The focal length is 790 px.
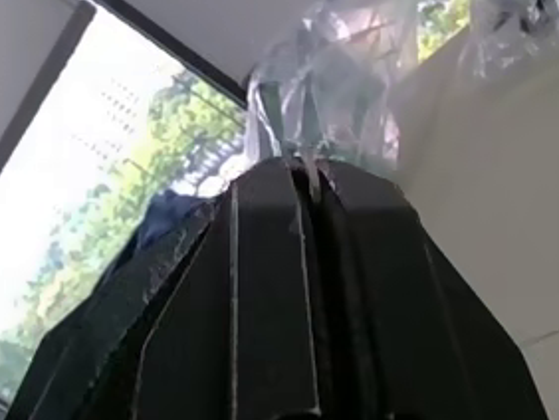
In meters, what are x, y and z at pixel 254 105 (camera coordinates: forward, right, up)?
(0.663, -0.022, 0.089)

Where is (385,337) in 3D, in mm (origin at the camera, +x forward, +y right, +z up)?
(65, 8, -10)

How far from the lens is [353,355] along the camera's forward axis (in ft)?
0.214

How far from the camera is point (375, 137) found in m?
0.610

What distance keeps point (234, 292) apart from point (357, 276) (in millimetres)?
11

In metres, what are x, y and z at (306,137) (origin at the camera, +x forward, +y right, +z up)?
(0.615, 0.020, 0.057)

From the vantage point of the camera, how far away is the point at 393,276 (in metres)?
0.071

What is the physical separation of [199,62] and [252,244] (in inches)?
39.61

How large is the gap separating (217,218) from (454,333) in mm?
27

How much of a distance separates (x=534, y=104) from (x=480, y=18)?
87 mm

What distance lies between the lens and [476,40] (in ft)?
1.822

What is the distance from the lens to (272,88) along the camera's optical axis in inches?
25.17

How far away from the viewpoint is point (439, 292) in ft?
0.229

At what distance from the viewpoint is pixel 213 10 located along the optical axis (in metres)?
0.997

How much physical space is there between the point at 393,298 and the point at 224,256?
1.6 cm

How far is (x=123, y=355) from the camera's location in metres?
0.106

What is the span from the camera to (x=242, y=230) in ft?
0.245

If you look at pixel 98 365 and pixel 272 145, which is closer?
pixel 98 365
